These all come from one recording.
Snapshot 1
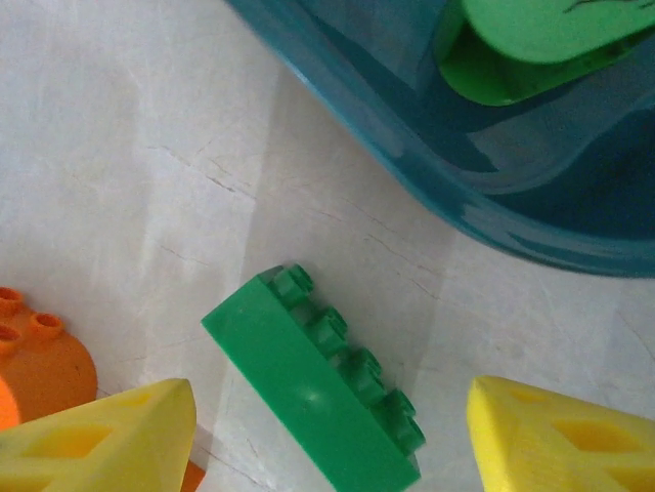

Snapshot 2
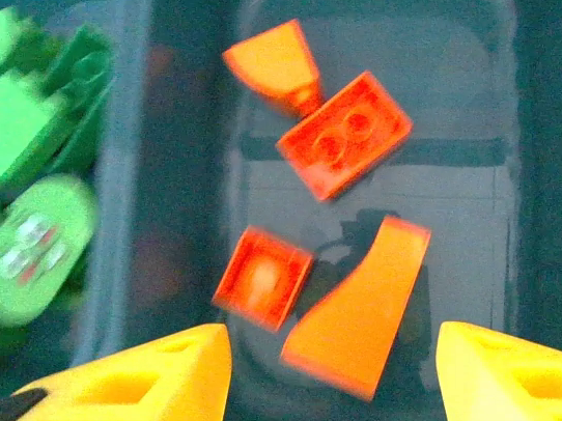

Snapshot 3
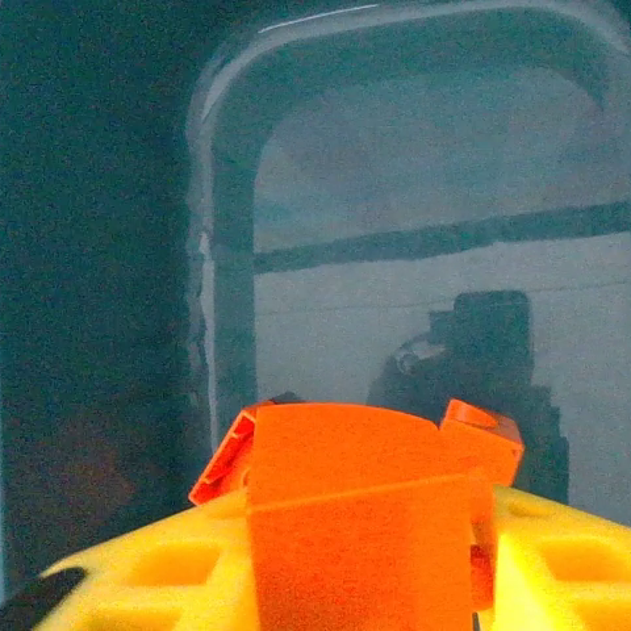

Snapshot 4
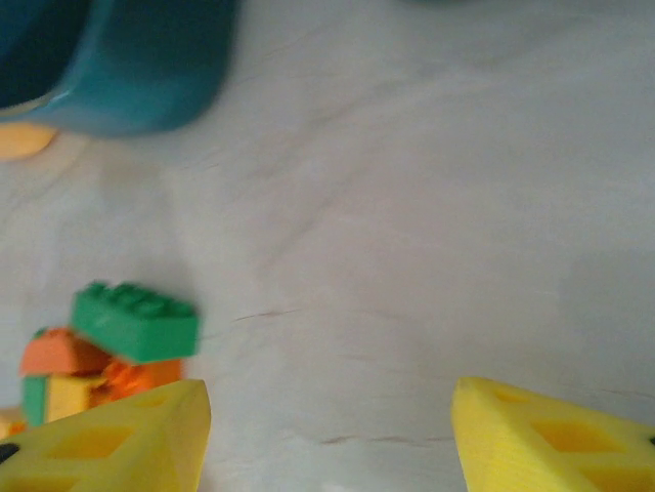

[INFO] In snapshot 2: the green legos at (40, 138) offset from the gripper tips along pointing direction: 10.0 centimetres
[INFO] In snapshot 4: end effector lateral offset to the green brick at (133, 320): Left 8.2 centimetres
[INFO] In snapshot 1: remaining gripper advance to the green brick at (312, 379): 1.0 centimetres
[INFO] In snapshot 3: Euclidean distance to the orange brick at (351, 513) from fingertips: 3.0 centimetres
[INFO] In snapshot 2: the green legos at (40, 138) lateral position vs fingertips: Left 12.6 centimetres
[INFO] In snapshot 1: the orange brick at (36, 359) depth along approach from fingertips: 2.1 centimetres
